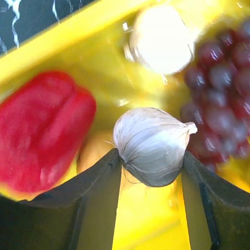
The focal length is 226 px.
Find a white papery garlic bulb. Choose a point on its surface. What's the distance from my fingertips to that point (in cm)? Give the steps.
Where the fingertips would meet: at (150, 154), depth ~ 14.9 cm
White papery garlic bulb: at (151, 143), depth ~ 12.3 cm
Ahead = object depth - fingertip depth = 12.3 - 14.9 = -2.6 cm
Right of the fingertips ~ 0.1 cm
Down from the fingertips ~ -0.9 cm
Total distance = sqrt(ahead**2 + right**2 + down**2) = sqrt((-2.6)**2 + 0.1**2 + (-0.9)**2) = 2.8 cm
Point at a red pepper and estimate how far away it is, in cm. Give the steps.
Location: (29, 131)
Edge pixels: (0, 104), (70, 164)
Span in the image = sqrt((70 - 0)**2 + (164 - 104)**2) = 92 px
True span ~ 5.8 cm
Depth = focal length * true span / span in the image = 226 * 5.8 / 92 = 14.2 cm
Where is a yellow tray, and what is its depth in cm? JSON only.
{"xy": [16, 62], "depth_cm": 13.1}
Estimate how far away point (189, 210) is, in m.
0.11
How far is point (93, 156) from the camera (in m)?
0.17
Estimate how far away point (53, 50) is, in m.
0.13
